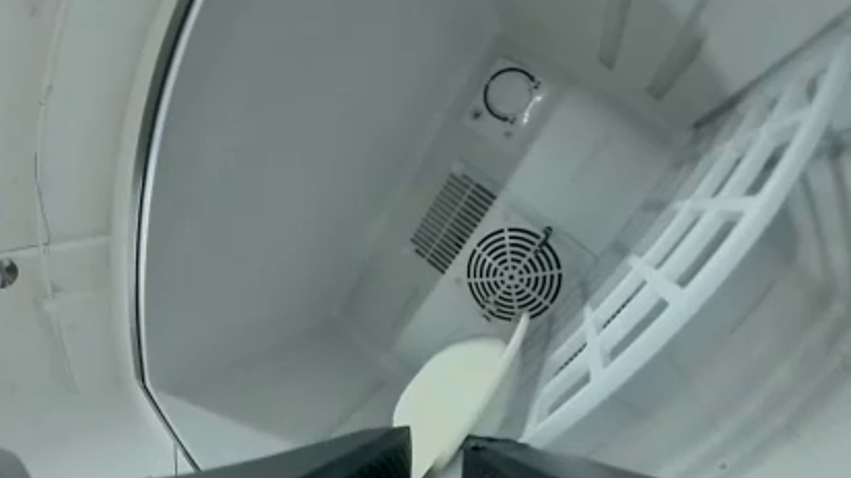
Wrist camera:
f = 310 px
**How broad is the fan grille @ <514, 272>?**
8.2 centimeters

